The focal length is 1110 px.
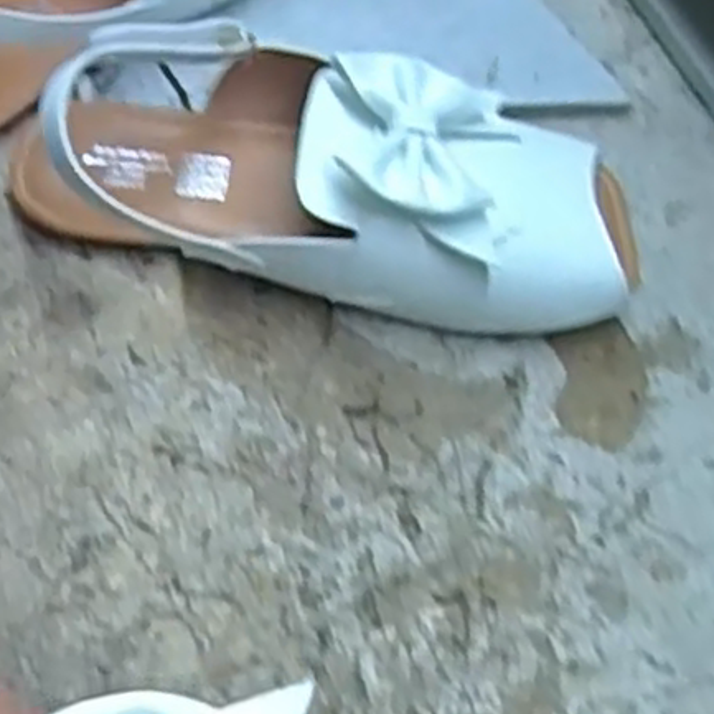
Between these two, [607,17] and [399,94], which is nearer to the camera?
[399,94]

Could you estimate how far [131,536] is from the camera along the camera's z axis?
13.59 inches

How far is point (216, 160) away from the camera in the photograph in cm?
39.7

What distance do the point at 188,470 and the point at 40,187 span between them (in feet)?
0.381

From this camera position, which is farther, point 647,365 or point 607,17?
point 607,17

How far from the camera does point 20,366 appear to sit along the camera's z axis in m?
0.370

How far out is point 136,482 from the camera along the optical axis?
35.4cm

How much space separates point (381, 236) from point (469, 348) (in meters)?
0.057

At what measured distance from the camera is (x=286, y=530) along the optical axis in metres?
0.350

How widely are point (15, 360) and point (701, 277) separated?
0.238 metres

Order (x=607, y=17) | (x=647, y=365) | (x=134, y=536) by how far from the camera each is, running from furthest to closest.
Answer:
(x=607, y=17) → (x=647, y=365) → (x=134, y=536)

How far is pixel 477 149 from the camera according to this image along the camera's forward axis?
0.364 metres

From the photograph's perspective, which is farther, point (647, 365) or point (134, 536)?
point (647, 365)

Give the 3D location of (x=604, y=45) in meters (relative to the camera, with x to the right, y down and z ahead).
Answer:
(0.098, -0.124, 0.441)

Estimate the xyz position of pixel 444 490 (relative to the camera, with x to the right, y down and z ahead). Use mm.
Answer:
(27, 42, 360)

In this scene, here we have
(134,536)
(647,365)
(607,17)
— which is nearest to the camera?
(134,536)

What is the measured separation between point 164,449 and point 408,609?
91 millimetres

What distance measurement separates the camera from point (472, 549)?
1.154 feet

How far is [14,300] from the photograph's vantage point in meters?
0.381

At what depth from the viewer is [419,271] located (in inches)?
13.99

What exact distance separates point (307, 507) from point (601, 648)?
0.315 feet

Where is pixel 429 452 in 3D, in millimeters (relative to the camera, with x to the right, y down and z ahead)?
(23, 30, 365)

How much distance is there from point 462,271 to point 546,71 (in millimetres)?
119
